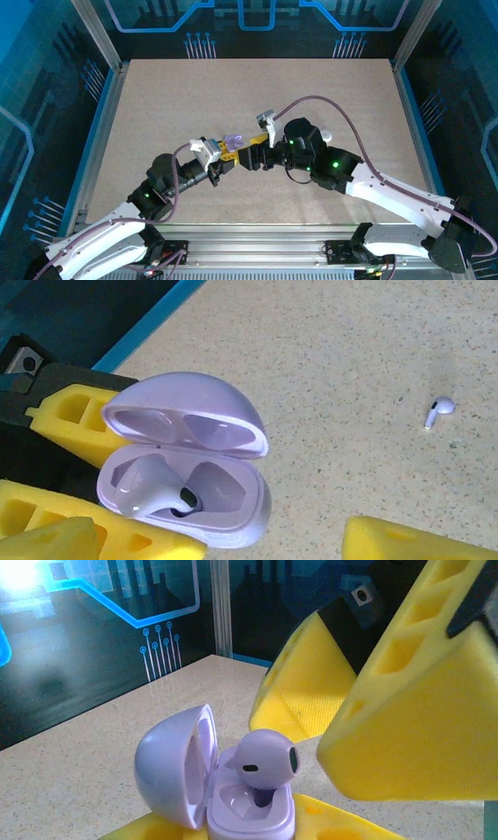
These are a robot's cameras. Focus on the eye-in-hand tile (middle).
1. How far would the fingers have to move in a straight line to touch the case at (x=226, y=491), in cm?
around 1.5 cm
